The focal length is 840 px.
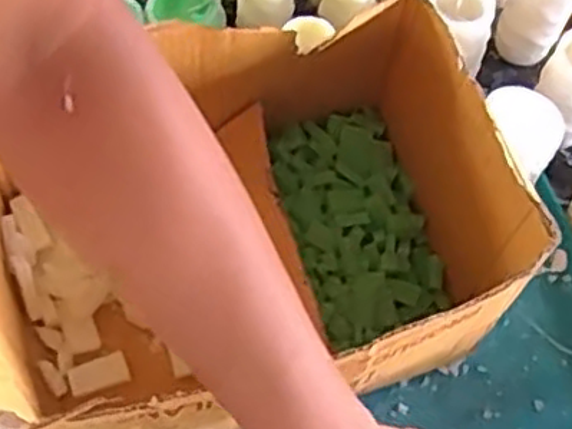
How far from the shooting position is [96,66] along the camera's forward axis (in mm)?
336

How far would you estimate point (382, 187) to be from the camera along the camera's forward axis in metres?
0.688

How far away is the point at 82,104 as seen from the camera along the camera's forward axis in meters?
0.343

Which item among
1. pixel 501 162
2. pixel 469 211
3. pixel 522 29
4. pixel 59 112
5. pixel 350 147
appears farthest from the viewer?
pixel 522 29

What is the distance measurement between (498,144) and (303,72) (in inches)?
6.68

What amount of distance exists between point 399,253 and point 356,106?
0.418 feet

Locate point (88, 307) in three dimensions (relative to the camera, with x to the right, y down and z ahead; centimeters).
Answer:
(-14.9, 7.0, 63.9)

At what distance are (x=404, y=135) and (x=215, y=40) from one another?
184mm

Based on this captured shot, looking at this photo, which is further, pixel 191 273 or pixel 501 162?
pixel 501 162

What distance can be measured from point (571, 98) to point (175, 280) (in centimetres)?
48.0

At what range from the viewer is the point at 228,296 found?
0.358m

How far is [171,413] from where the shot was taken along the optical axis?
0.494m

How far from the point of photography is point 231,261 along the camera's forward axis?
35.9cm

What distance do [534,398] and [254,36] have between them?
13.94 inches

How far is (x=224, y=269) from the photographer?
35.8 centimetres

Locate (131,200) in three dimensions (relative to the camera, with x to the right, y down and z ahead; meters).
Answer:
(-0.064, -0.006, 0.349)

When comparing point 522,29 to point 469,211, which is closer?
point 469,211

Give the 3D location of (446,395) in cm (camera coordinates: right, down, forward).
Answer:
(12.6, 14.2, 66.3)

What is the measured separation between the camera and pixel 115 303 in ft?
2.172

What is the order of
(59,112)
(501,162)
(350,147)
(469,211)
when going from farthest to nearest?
(350,147) > (469,211) > (501,162) > (59,112)

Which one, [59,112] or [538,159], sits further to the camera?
[538,159]

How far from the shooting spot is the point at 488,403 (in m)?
0.664

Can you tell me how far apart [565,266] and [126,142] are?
483 millimetres
